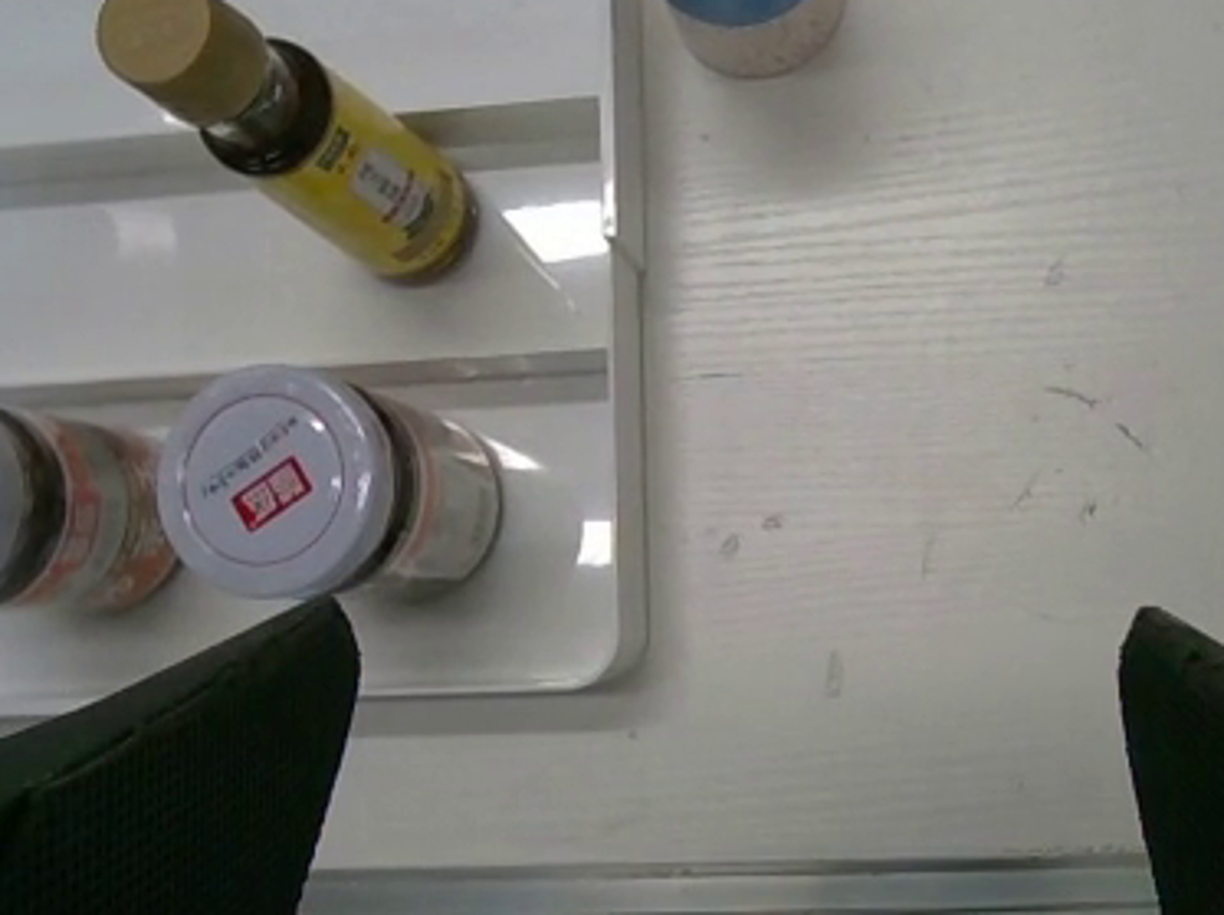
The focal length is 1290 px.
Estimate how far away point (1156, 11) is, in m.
0.41
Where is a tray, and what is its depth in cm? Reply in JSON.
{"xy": [34, 244], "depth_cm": 44.7}
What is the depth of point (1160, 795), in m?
0.13
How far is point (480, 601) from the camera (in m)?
0.42
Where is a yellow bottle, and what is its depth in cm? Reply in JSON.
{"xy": [267, 106], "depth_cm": 31.0}
